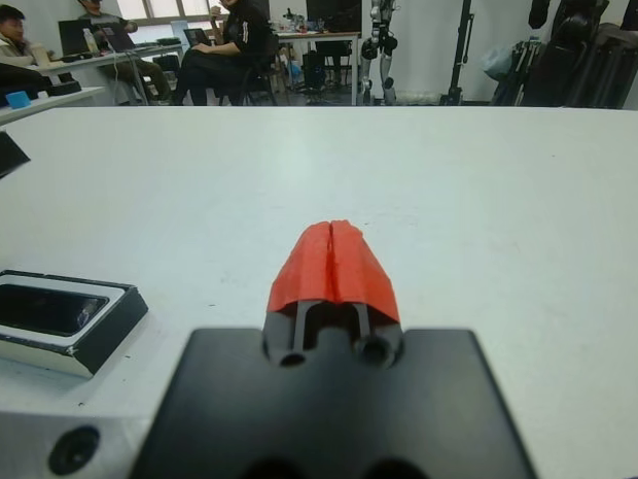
Can you measure the surface at 192,214 to the box @ 98,336?
It comes to 6.3 in.
Can you measure the surface at 542,80 to the surface at 416,59?
It comes to 63.4 in.
Can you measure the surface at 44,332 to the surface at 158,31?
It comes to 174.6 in.
Can you measure the surface at 580,43 to the surface at 153,252?
It comes to 78.0 in.
